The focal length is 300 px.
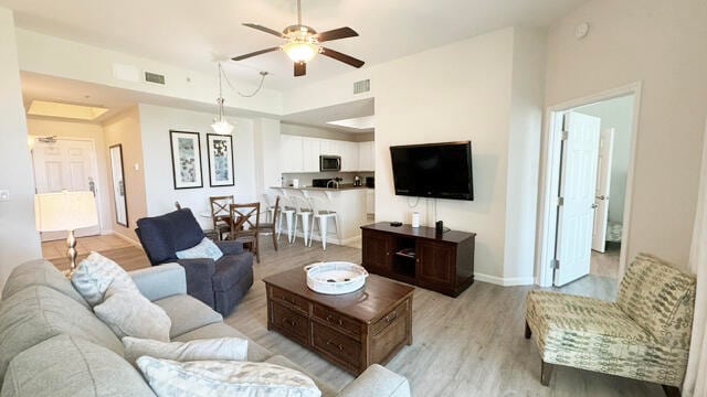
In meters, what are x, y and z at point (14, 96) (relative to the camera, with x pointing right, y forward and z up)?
(-3.42, 3.03, 1.03)

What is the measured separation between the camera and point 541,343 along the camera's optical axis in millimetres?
1980

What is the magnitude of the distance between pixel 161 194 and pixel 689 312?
6278mm

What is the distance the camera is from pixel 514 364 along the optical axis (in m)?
2.22

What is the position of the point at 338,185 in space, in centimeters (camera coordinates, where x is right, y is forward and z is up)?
(-38, 770, 33)

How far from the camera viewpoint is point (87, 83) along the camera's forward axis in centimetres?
387

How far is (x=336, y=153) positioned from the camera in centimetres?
812

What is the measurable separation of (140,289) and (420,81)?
12.6ft

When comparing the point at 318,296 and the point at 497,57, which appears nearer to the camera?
the point at 318,296

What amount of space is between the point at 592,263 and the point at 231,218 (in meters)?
5.44

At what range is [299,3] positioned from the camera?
2844mm

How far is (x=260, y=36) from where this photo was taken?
3590 mm

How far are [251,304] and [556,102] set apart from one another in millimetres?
4013

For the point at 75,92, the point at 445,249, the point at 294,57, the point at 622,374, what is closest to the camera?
the point at 622,374

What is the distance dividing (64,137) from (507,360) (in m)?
8.45

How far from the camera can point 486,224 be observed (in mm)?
3717

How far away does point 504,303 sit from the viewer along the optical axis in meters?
3.18

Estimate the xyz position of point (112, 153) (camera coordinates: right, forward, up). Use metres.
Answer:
(-5.03, 6.26, 0.93)

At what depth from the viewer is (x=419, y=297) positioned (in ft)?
11.1

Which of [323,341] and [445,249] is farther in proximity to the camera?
[445,249]

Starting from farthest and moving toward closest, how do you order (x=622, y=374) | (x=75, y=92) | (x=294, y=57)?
(x=75, y=92) > (x=294, y=57) > (x=622, y=374)

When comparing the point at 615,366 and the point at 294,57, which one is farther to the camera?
the point at 294,57

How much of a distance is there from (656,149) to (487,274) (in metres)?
2.10
